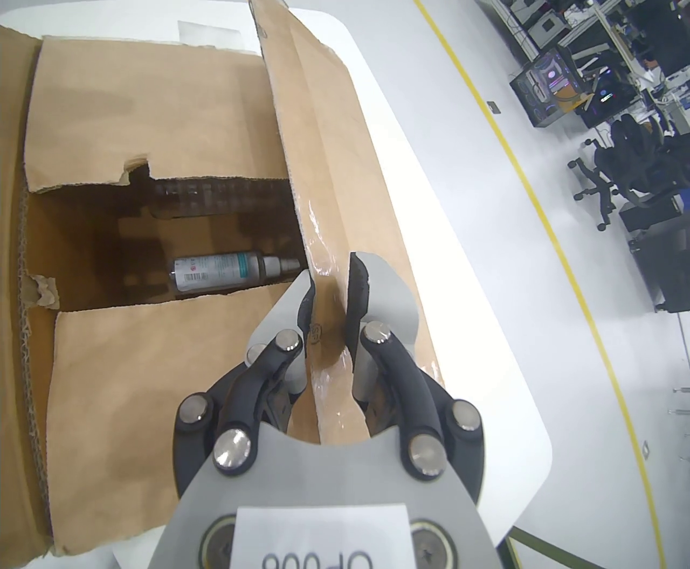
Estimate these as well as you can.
distance from the spot at (475, 198) to the spot at (121, 96) (millimeters)?
Answer: The distance is about 1733 mm.
Can you measure the spot at (129, 519) to the spot at (567, 243) (millimeters)?
Answer: It comes to 2590 mm.
Which sits in front relative to the camera, the spot at (219, 81) or the spot at (121, 96)?
Answer: The nearer one is the spot at (121, 96).
For the log: distance between the spot at (94, 28) and the spot at (219, 81) (millimeters)?
Answer: About 348 mm.
Quick one: the spot at (567, 243) or the spot at (129, 519), which is farther out from the camera?
Answer: I'd go with the spot at (567, 243).
Camera-to-spot at (475, 198) range (millimeters)?
Answer: It's roughly 1529 mm from the lens.
Is the spot at (94, 28) nearer to the camera than the spot at (397, 371), or the other way round?
Answer: The spot at (397, 371), by the look of it.
